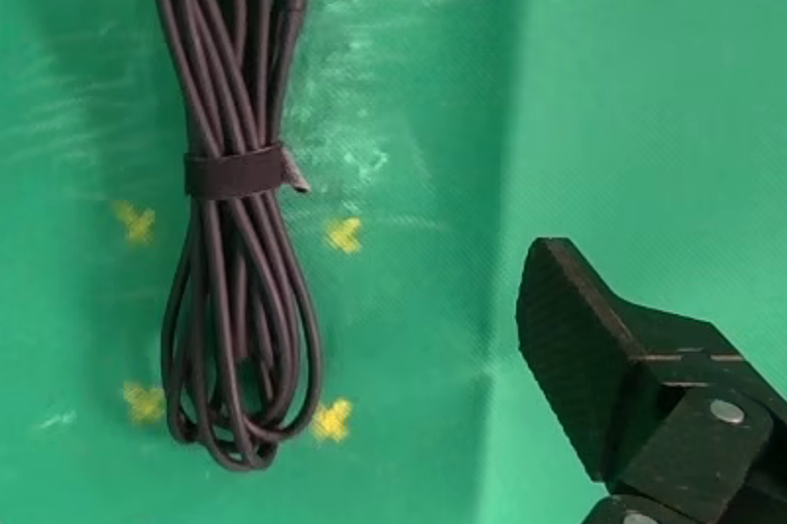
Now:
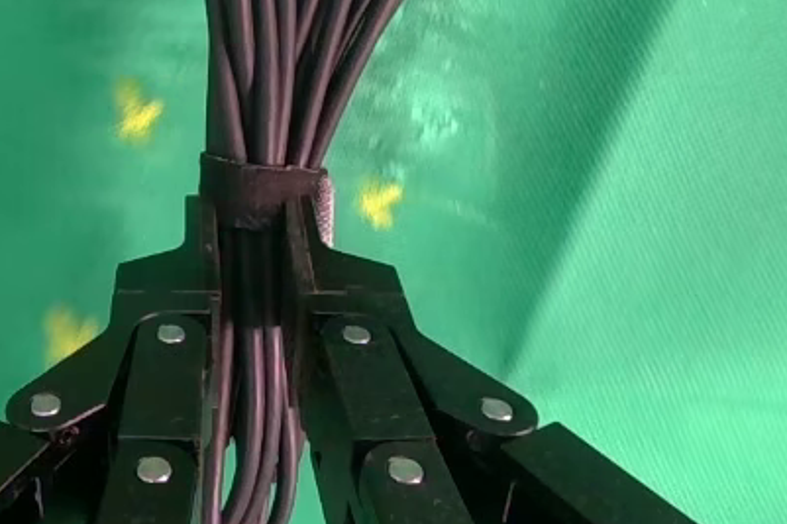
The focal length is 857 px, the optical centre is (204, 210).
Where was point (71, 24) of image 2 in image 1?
[64, 171]
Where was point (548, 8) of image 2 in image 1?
[428, 44]
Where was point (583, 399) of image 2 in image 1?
hidden
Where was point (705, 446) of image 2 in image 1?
hidden
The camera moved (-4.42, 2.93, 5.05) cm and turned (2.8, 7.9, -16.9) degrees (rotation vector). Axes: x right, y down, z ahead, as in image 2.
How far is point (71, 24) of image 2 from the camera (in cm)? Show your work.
Same point in image 1: (64, 171)
Lens distortion: small
Corrected for the turn = (64, 171) rotated by (-2.8, -7.9, 16.9) degrees = (-47, 154)
Shift in y = 154 − 24 = 130 px
Pixels from centre = 154 − 210 = -56 px
Depth = (focal length × move down − pixels from centre × move ahead) ÷ shift = (857 × 2.93 − (-56) × 5.05) ÷ 130 = (2511.01 − (-282.8)) ÷ 130 = 2793.81 ÷ 130 = 21.5 cm
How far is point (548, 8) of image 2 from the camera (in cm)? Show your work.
Same point in image 1: (428, 44)
Lens distortion: small
Corrected for the turn = (428, 44) rotated by (-2.8, -7.9, 16.9) degrees = (337, 143)
Shift in x = 337 − 548 = -211 px
Pixels from centre = 337 − 204 = 133 px
Depth = (focal length × move right − pixels from centre × move ahead) ÷ shift = (857 × (-4.42) − 133 × 5.05) ÷ (-211) = (-3787.94 − 671.65) ÷ (-211) = -4459.59 ÷ (-211) = 21.1 cm
